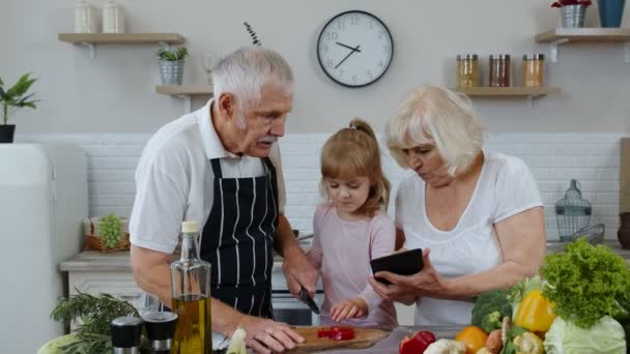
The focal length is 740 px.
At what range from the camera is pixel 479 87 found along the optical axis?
416 cm

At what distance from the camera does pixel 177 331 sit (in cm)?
152

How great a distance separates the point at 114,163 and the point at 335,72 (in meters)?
1.40

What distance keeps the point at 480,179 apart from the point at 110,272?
84.7 inches

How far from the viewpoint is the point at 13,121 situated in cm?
436

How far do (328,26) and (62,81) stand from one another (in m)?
1.59

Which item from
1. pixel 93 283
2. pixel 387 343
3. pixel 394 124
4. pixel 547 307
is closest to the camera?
pixel 547 307

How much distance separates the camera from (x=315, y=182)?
4.38m

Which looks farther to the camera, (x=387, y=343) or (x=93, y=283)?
(x=93, y=283)

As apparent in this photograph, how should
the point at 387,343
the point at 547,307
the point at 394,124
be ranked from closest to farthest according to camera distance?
1. the point at 547,307
2. the point at 387,343
3. the point at 394,124

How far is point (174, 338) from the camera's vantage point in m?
1.50

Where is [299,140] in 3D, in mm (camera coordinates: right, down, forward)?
(-88, -215, 4355)

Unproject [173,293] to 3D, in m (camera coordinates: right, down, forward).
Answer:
(-0.30, 0.24, 1.55)

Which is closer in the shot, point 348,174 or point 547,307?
point 547,307

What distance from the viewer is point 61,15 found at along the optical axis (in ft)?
14.3

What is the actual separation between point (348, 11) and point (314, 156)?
0.86 m

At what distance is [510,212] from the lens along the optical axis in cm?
220

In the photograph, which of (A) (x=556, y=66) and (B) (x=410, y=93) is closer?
(B) (x=410, y=93)

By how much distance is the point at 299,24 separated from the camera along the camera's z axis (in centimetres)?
434

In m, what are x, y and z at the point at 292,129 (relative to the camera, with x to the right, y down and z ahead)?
(-0.13, -0.28, 4.37)

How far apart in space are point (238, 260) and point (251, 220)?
0.43 ft

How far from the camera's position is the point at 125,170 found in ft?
14.4

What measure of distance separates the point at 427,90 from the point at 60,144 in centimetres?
243
